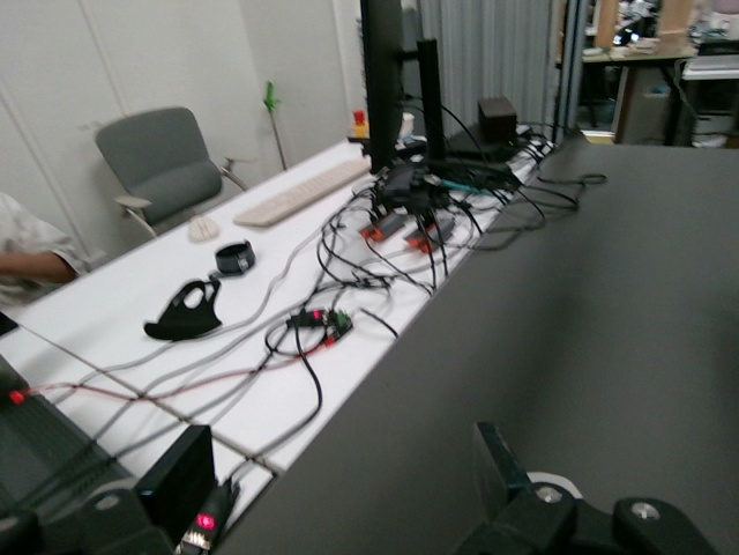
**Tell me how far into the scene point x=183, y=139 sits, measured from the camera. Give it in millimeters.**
Point x=183, y=139 sits about 2006 millimeters away.

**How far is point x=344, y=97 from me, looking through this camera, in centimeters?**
That's 227.7 centimeters.

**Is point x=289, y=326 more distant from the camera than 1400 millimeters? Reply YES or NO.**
NO

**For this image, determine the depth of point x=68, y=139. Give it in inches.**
Point x=68, y=139 sits about 70.7 inches away.

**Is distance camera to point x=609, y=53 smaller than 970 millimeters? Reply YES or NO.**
NO

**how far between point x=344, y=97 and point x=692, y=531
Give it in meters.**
Roughly 2.409 meters in a straight line.

